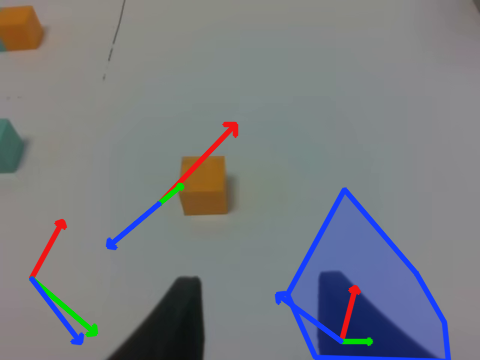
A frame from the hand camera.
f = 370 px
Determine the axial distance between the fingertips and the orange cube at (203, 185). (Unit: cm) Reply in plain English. The gripper's remaining advance to be level with the orange cube at (203, 185) is 23.9 cm.
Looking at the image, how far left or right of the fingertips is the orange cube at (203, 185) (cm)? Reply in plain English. To be in line with the orange cube at (203, 185), the fingertips should slide 3.5 cm to the left.
